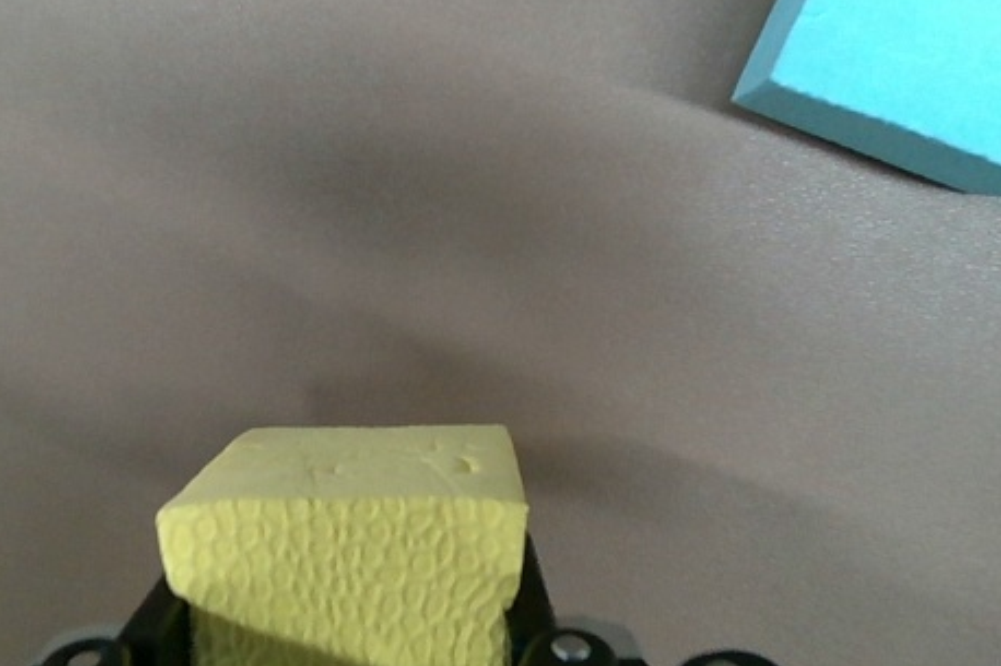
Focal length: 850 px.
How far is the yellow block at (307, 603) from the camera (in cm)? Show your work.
Real size ≈ 4.9 cm
Edges: (191, 603), (508, 603)
Apparent size = 508 − 191 = 317 px
Depth = focal length × real size ÷ apparent size = 850 × 4.9 ÷ 317 = 13.1 cm
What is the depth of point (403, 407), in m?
0.235
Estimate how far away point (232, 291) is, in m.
0.245
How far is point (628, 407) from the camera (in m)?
0.218
